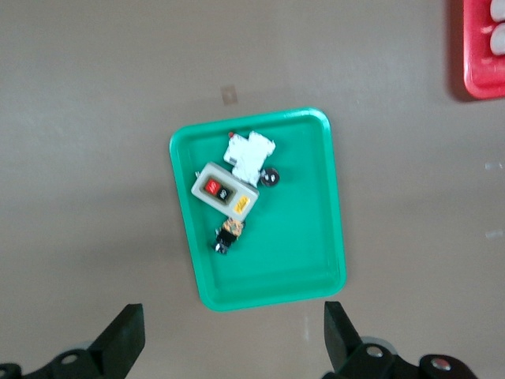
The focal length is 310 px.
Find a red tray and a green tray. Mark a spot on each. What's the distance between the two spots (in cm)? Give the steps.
Red tray: pixel (484, 67), depth ≈ 49.8 cm
Green tray: pixel (286, 258), depth ≈ 56.2 cm
Difference in the image plane ≈ 45.7 cm
Depth difference = 56.2 − 49.8 = 6.4 cm
Distance = √(difference in the image plane² + depth difference²) = √(45.7² + 6.4²) = 46.1 cm
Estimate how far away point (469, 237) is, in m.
0.56
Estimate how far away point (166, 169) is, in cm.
52.9
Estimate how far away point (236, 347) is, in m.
0.60
